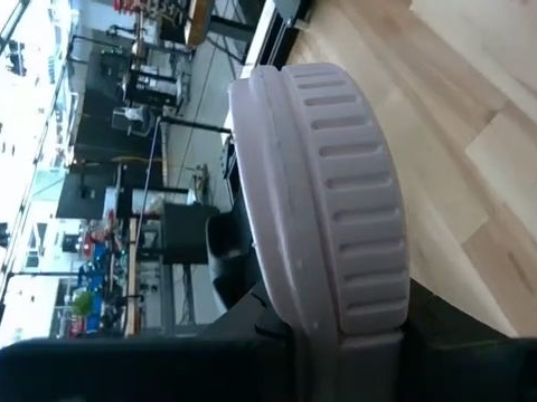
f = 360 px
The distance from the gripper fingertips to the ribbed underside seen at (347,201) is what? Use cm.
about 4.7 cm

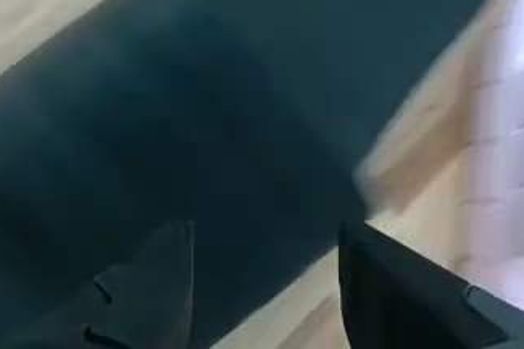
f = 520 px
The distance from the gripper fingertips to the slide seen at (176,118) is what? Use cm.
about 7.3 cm

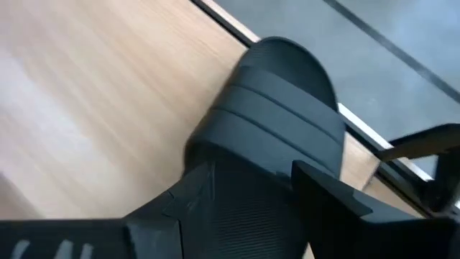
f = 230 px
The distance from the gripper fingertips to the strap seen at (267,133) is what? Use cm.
about 3.9 cm

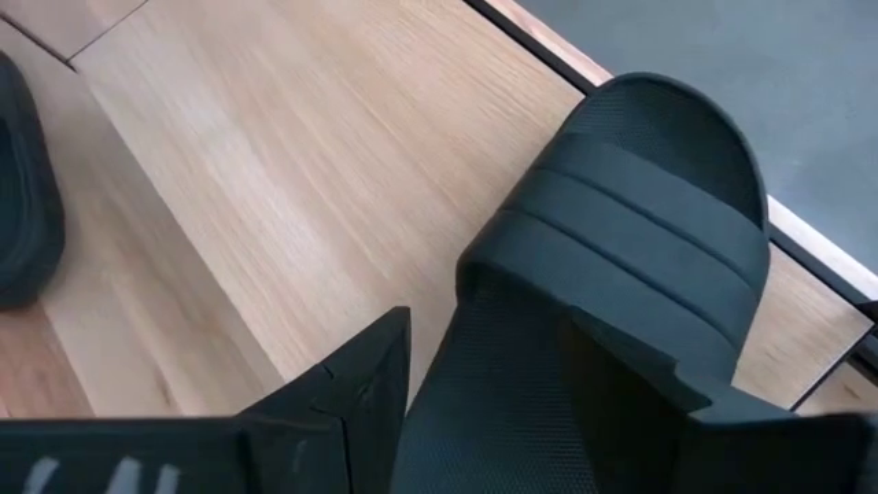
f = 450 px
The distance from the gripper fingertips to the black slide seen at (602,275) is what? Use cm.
about 5.9 cm

